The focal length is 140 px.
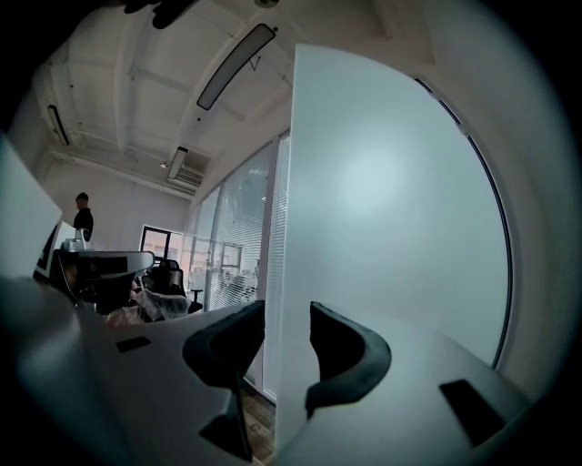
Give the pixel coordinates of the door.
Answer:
(391, 201)

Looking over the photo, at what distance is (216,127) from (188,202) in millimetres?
2469

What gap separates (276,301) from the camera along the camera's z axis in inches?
34.49

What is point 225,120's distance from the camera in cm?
210.8

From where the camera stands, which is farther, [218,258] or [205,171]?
[205,171]

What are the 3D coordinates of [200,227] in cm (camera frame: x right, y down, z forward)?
(-170.2, -16.8, 236.1)

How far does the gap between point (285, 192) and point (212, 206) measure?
1671mm

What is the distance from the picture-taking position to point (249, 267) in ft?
3.668

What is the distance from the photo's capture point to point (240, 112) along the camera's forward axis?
198.1 cm

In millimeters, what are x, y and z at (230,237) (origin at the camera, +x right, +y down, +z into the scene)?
(-646, 14, 1438)

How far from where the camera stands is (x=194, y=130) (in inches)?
86.28

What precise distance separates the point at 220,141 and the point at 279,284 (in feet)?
11.032

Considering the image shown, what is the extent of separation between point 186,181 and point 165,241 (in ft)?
6.318

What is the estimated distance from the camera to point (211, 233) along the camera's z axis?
1.871 metres

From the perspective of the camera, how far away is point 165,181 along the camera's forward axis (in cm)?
294.0

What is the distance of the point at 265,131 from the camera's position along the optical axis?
1456mm

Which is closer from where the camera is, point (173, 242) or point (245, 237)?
point (245, 237)

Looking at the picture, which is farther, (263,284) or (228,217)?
(228,217)
